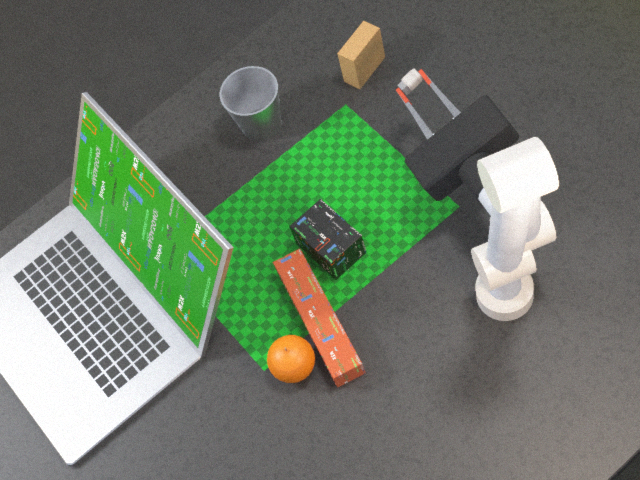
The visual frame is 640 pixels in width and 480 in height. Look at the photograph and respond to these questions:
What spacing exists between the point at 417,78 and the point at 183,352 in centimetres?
50.8

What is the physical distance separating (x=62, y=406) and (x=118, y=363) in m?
0.10

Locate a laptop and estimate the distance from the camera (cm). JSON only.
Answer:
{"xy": [108, 293], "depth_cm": 159.1}

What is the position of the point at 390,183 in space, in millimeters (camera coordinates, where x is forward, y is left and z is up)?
(1610, -105, 84)

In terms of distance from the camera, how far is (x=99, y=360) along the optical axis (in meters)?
1.54

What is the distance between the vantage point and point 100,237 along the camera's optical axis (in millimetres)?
1632

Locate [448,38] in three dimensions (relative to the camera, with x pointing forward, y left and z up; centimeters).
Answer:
(171.6, -20.4, 32.0)

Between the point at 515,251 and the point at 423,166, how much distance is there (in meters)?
0.21

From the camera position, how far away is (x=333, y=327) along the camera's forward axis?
4.846 feet

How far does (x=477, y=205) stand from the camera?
1.57 meters

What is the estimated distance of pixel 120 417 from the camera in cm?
149.6

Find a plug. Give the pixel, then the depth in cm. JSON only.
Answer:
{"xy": [410, 81], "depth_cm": 152.6}

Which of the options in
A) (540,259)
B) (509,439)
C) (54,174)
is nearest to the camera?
(509,439)

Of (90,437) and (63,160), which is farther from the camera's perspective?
(63,160)

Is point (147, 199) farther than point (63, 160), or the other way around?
point (63, 160)

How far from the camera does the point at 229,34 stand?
273.6cm

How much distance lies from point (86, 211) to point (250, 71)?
32.7 centimetres

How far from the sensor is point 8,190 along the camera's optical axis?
2.63 metres

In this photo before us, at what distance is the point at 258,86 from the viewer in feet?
5.48
